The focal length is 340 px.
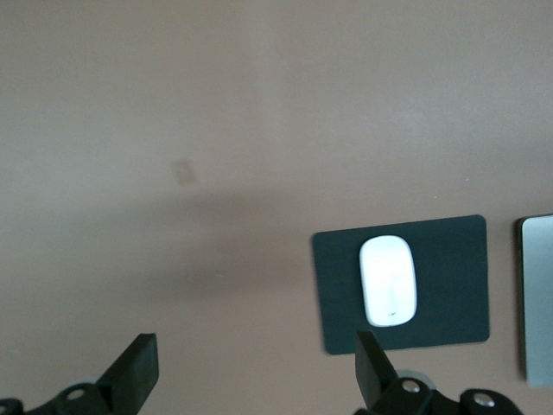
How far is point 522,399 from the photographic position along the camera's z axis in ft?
1.405

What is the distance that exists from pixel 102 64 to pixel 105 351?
36.8 centimetres

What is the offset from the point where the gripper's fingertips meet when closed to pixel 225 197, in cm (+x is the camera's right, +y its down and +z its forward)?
(-5.5, -7.9, 24.0)

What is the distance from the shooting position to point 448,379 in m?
0.430

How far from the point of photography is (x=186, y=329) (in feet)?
1.440

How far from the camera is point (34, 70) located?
0.390 m

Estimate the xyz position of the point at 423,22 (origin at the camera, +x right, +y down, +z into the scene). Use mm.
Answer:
(155, -203, 357)

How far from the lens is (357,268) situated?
41.0cm

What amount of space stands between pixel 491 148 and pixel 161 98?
38.2cm

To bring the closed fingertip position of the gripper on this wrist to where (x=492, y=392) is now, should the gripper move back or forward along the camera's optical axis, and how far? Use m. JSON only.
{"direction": "back", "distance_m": 0.068}

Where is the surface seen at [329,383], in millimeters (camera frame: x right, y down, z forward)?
(67, 228, 441)

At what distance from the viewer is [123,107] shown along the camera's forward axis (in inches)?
15.43

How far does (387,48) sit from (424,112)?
3.20 inches

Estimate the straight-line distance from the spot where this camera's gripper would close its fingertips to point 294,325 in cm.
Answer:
27.9

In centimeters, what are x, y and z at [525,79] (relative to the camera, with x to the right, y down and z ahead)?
(26.8, -14.3, 36.1)

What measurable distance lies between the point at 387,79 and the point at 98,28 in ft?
1.086

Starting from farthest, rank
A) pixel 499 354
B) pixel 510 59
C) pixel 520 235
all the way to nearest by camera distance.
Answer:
pixel 499 354 → pixel 520 235 → pixel 510 59

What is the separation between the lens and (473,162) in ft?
1.245

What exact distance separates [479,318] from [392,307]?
0.358 ft

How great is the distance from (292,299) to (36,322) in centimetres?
34.9

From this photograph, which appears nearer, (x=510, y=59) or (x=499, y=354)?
(x=510, y=59)

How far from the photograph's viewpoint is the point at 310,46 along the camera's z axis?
0.368 metres

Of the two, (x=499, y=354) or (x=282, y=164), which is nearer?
(x=282, y=164)

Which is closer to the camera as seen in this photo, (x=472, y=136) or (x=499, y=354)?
(x=472, y=136)

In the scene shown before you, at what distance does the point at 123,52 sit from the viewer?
1.248 feet

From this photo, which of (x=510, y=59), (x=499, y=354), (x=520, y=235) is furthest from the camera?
(x=499, y=354)

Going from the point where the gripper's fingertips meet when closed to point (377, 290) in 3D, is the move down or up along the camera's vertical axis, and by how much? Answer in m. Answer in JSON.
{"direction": "down", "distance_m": 0.034}
